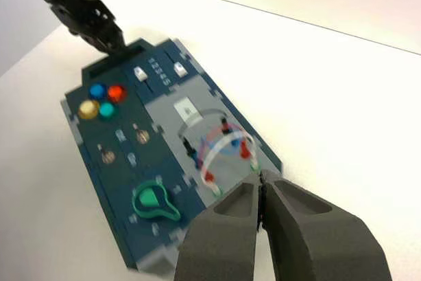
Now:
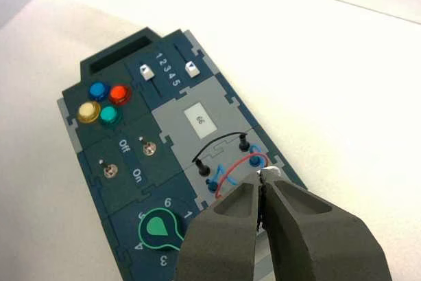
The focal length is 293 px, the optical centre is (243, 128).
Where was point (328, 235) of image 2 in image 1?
on the gripper
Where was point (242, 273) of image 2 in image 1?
on the gripper
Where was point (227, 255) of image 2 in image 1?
on the gripper
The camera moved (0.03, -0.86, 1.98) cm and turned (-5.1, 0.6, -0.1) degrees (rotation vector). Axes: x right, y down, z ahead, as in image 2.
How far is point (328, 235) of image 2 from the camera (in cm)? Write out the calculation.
Same point in image 1: it moves with the camera, so can't triangulate
Depth ≈ 7.6 cm
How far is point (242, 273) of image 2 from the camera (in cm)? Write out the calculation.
Same point in image 1: it moves with the camera, so can't triangulate
Depth ≈ 6.9 cm
